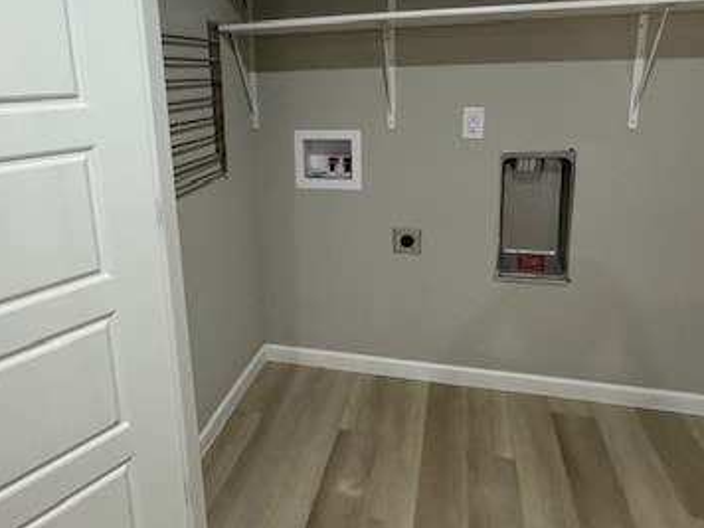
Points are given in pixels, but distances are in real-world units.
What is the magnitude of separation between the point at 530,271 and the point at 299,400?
1119 mm

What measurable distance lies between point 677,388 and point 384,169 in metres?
1.43

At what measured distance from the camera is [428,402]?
2.30m

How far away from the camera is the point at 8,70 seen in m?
0.83

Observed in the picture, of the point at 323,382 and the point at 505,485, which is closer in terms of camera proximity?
the point at 505,485

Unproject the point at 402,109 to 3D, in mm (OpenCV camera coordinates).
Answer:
(201, -645, 2027)

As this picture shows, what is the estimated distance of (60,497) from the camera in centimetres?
112

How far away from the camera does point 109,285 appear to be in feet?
3.59

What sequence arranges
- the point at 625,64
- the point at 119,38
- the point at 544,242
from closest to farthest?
the point at 119,38, the point at 625,64, the point at 544,242

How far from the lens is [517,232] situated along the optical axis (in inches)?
85.8

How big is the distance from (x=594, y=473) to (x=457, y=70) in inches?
59.4

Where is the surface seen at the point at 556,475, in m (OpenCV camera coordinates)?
(0.68, 0.69, 1.94)

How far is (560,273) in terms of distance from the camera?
2165 mm

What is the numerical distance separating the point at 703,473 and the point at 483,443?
70 cm

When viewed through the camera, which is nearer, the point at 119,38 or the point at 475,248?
the point at 119,38

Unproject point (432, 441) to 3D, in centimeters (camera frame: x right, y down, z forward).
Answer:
(29, 64, 208)

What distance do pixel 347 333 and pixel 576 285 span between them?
39.3 inches

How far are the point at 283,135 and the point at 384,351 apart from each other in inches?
42.8

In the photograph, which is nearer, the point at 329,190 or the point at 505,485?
the point at 505,485

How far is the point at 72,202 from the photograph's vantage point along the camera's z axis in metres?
0.99

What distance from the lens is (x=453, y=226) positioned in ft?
7.12

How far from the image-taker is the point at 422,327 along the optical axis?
7.76ft

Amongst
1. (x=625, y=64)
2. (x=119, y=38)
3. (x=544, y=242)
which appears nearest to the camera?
(x=119, y=38)
